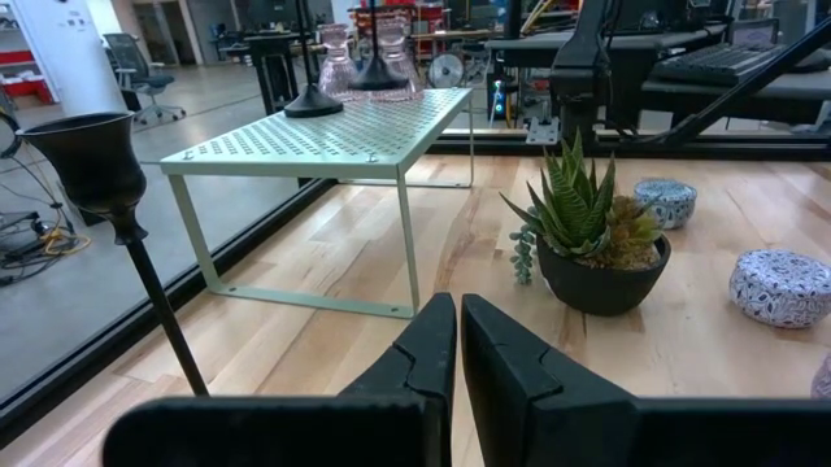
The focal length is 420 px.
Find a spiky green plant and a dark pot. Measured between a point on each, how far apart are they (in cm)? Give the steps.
Spiky green plant: pixel (573, 206), depth ≈ 32.8 cm
Dark pot: pixel (599, 291), depth ≈ 33.1 cm
Offset across the image ≈ 7.0 cm
Depth offset = 33.1 − 32.8 = 0.3 cm
Distance = √(offset across the image² + depth offset²) = √(7.0² + 0.3²) = 7.0 cm
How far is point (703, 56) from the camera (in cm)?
97.0
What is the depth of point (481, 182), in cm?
64.5
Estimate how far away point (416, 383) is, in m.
0.061
